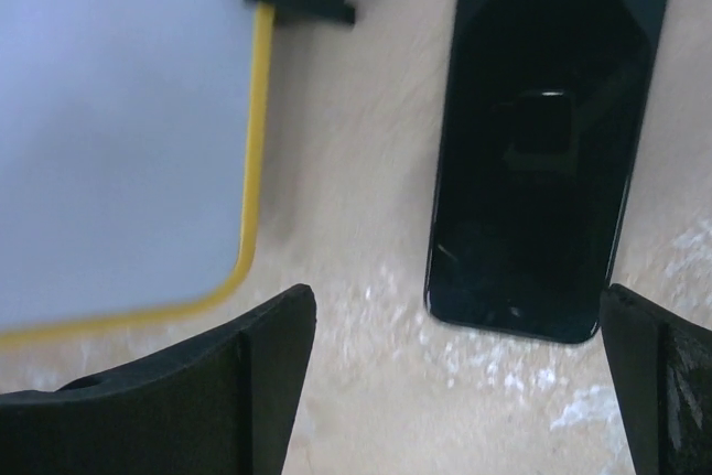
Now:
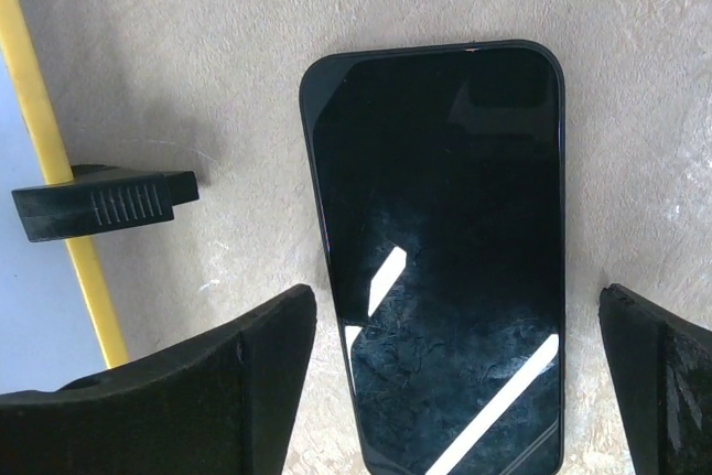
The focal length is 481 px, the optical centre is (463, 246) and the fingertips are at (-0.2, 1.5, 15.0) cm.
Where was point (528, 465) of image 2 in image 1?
[567, 324]
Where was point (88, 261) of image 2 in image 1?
[264, 50]
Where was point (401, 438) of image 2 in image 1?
[462, 285]
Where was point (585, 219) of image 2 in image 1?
[662, 109]
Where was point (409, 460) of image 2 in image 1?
[464, 302]
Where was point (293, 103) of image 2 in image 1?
out of view
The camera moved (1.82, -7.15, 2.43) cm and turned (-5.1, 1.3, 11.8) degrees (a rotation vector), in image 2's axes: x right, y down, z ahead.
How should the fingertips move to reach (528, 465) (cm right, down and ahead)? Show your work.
Match in image 1: (567, 324)
Lens distortion: small
Without the rotation = (567, 324) rotated by (5.1, -1.3, -11.8) degrees = (564, 259)
Shift in y = 259 − 465 = -206 px
Pixels from centre = 259 − 246 = 13 px
Depth = (focal length × move down − pixels from centre × move ahead) / shift = (481 × (-7.15) − 13 × 2.43) / (-206) = (-3439.15 − 31.59) / (-206) = -3470.74 / (-206) = 16.8 cm
Right of the camera = (x − centre x) × depth / focal length = (528 − 463) × 16.8 / 481 = 2.3 cm
Down from the camera = (y − centre y) × depth / focal length = (465 − 246) × 16.8 / 481 = 7.6 cm
Offset = (right, down, depth) − fingertips = (2.3, 7.6, 16.8) − (-0.2, 1.5, 15.0) = (2.5, 6.1, 1.8) cm
Would the fingertips close on that exact spot? no
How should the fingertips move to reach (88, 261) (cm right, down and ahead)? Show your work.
Match in image 1: (264, 50)
Lens distortion: small
Without the rotation = (264, 50) rotated by (5.1, -1.3, -11.8) degrees = (201, 45)
Shift in y = 45 − 261 = -216 px
Pixels from centre = 45 − 246 = -201 px
Depth = (focal length × move down − pixels from centre × move ahead) / shift = (481 × (-7.15) − (-201) × 2.43) / (-216) = (-3439.15 − (-488.43)) / (-216) = -2950.72 / (-216) = 13.7 cm
Right of the camera = (x − centre x) × depth / focal length = (88 − 463) × 13.7 / 481 = -10.7 cm
Down from the camera = (y − centre y) × depth / focal length = (261 − 246) × 13.7 / 481 = 0.4 cm
Offset = (right, down, depth) − fingertips = (-10.7, 0.4, 13.7) − (-0.2, 1.5, 15.0) = (-10.5, -1.1, -1.3) cm
Would the fingertips close on that exact spot? no
